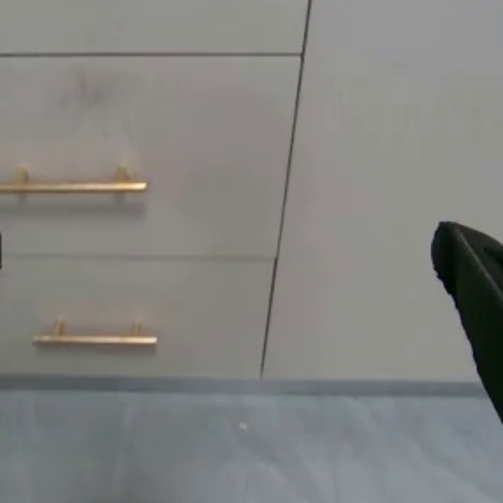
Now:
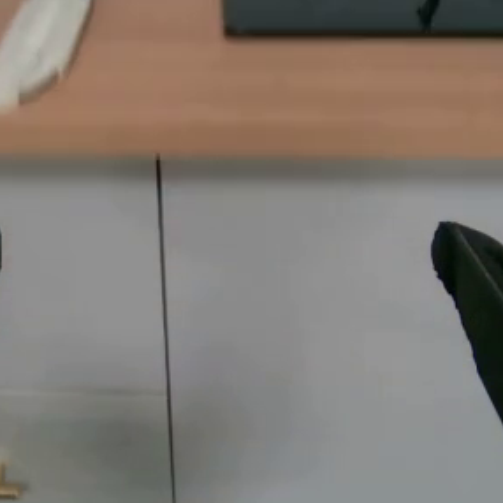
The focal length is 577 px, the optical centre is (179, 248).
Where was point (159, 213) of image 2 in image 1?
out of view
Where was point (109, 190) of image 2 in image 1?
out of view
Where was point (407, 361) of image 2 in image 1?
[500, 71]
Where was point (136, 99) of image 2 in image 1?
out of view
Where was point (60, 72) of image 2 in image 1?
out of view
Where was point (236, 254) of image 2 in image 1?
out of view
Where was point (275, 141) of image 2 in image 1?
out of view
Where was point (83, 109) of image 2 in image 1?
out of view
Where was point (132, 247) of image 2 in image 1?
out of view
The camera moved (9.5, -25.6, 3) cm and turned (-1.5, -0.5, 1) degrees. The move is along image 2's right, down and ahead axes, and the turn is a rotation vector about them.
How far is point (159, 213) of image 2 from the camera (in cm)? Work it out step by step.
Same point in image 1: out of view, so can't triangulate
Depth ≈ 35.5 cm
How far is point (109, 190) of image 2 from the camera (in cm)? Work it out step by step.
Same point in image 1: out of view, so can't triangulate
Depth ≈ 33.8 cm
